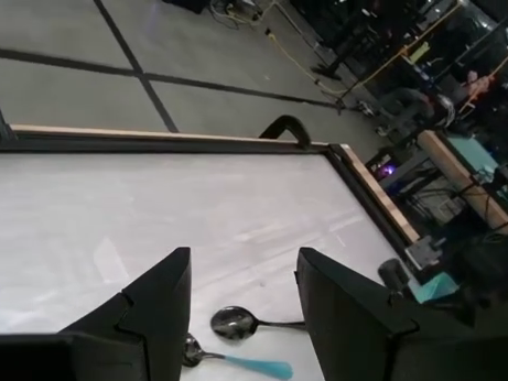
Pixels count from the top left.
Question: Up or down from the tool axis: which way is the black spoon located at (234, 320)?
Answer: down

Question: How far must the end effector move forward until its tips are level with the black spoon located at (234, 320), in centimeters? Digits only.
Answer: 23.5

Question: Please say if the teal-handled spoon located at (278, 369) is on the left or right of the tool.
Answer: right

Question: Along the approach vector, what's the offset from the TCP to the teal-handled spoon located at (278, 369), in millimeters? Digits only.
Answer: 216

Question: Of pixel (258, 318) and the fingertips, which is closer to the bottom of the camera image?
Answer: pixel (258, 318)

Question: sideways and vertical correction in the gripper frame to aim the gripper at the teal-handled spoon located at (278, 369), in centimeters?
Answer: right by 6.4, down by 26.0

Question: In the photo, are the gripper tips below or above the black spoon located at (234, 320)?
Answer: above

